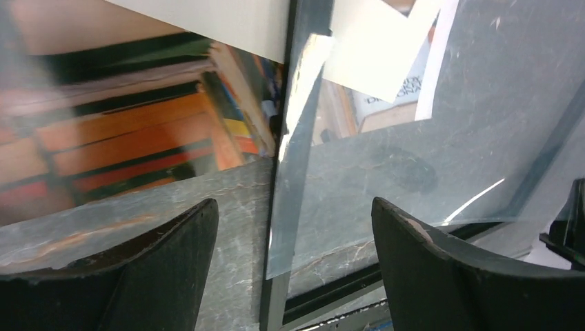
[request] Depth estimate for pixel <360, 240>, please. In mm, please.
[reply] 288 mm
[request] From the camera's viewpoint, is pixel <196, 275> closer in than pixel <114, 305>?
[reply] Nope
[request] How far back from the lens is pixel <509, 155>? In mm, please.
[reply] 363 mm
